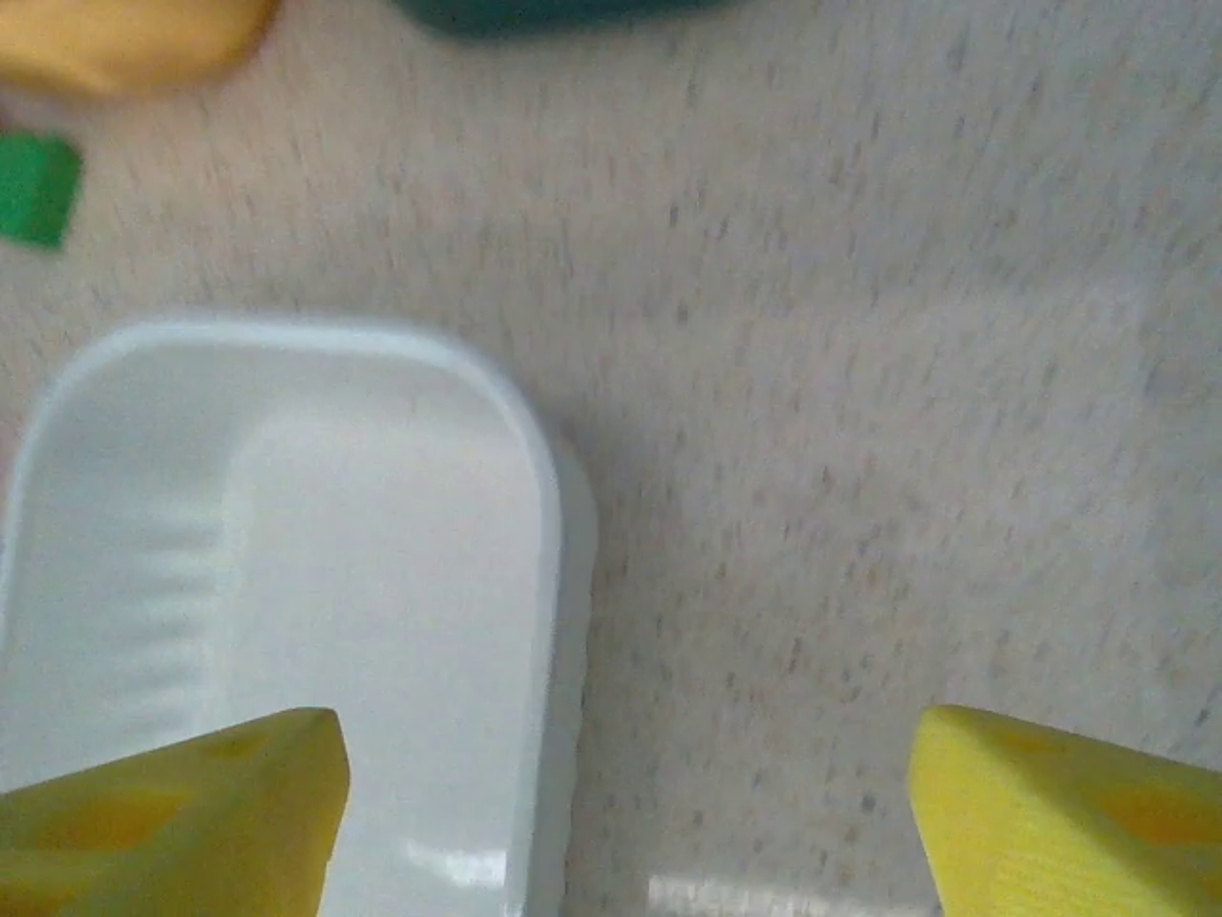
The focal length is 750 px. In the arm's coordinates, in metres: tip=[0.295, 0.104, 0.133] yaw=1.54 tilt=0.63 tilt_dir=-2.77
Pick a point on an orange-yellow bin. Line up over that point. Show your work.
Orange-yellow bin: at (115, 39)
Spot straight below the gripper: (743, 636)
Gap right in the picture ≈ -0.200 m
Gap up in the picture ≈ 0.197 m
Picture right, in the arm's axes = (cos(yaw), sin(yaw)) = (cos(1.54), sin(1.54)) = (0.031, 1.000)
Picture up, in the arm's axes = (-sin(yaw), cos(yaw)) = (-1.000, 0.031)
Move = gap right × picture right + gap up × picture up = -0.200 × (0.031, 1.000) + 0.197 × (-1.000, 0.031) = (-0.203, -0.194) m
Goal = tip + move = (0.295, 0.104) + (-0.203, -0.194) = (0.092, -0.090) m
Length of the move = √((-0.203)² + (-0.194)²) = 0.281 m
Lined up already (within 0.02 m)? 0.281 ≥ 0.02, so no
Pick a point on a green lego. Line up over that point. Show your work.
Green lego: at (35, 188)
Spot straight below the gripper: (743, 636)
Gap right in the picture ≈ -0.260 m
Gap up in the picture ≈ 0.163 m
Picture right, in the arm's axes = (cos(yaw), sin(yaw)) = (cos(1.54), sin(1.54)) = (0.031, 1.000)
Picture up, in the arm's axes = (-sin(yaw), cos(yaw)) = (-1.000, 0.031)
Move = gap right × picture right + gap up × picture up = -0.260 × (0.031, 1.000) + 0.163 × (-1.000, 0.031) = (-0.171, -0.255) m
Goal = tip + move = (0.295, 0.104) + (-0.171, -0.255) = (0.124, -0.151) m
Length of the move = √((-0.171)² + (-0.255)²) = 0.307 m
Lined up already (within 0.02 m)? 0.307 ≥ 0.02, so no
